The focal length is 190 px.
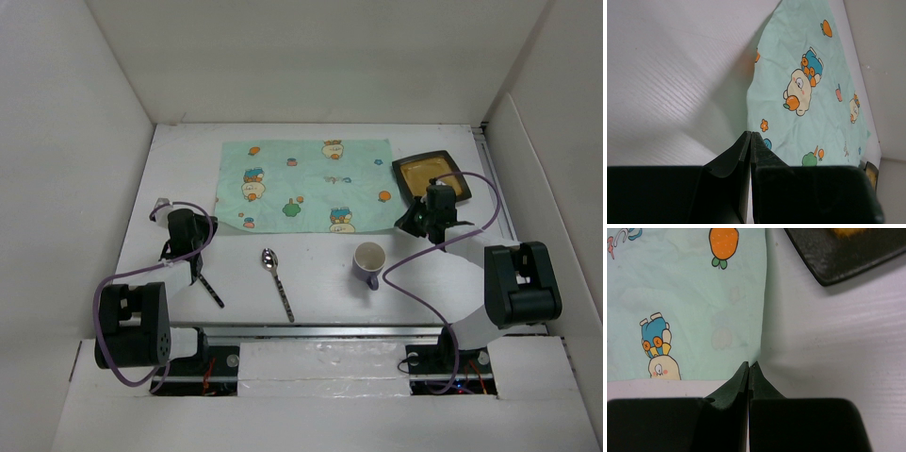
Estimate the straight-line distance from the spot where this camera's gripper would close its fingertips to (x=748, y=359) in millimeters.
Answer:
30

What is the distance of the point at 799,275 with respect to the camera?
145mm

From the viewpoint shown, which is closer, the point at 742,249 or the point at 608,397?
the point at 742,249

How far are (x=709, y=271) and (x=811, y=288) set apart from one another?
102 mm

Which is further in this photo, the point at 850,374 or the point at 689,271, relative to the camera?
the point at 689,271

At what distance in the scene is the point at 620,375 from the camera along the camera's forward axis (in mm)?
297

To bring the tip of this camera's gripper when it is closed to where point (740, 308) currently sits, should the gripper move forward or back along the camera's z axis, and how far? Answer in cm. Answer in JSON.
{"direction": "forward", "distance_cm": 2.5}

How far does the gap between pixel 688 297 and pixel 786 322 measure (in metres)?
0.114

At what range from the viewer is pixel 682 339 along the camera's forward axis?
0.709 ft

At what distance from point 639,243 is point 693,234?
3.42 inches

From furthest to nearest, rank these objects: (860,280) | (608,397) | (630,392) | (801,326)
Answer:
(608,397) > (630,392) > (801,326) > (860,280)

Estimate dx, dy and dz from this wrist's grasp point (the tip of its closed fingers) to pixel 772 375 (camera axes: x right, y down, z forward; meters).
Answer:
(0.020, 0.013, 0.024)

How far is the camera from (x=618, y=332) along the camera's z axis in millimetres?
271

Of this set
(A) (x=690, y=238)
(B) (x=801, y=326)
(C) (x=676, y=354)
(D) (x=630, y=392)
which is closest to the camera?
(B) (x=801, y=326)

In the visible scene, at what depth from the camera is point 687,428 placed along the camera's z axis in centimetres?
3.0

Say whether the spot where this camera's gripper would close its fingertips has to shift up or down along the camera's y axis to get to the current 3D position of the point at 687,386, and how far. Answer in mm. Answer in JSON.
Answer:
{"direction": "down", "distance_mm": 37}

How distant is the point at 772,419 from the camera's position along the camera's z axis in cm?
3.1

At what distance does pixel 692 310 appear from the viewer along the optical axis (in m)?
0.201

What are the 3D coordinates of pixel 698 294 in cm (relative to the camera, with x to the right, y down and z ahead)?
(-6.1, -4.9, 19.3)

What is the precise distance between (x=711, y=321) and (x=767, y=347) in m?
0.068

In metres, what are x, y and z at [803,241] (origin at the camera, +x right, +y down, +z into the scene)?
(0.030, -0.065, 0.120)

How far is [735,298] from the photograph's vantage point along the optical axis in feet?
0.570

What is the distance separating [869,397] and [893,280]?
0.085 meters

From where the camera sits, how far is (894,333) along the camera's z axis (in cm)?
12.5

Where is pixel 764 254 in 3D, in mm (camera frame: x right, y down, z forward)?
(6, -72, 153)

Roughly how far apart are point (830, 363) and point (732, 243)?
134 mm
